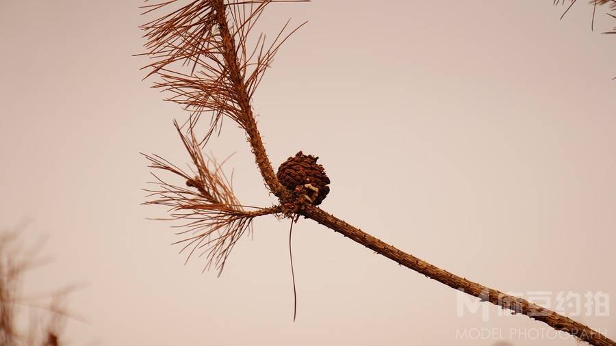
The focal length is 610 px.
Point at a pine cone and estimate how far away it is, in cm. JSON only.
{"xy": [304, 177], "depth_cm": 52.8}
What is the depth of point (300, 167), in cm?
53.5
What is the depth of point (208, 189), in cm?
55.5
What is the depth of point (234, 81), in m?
0.552
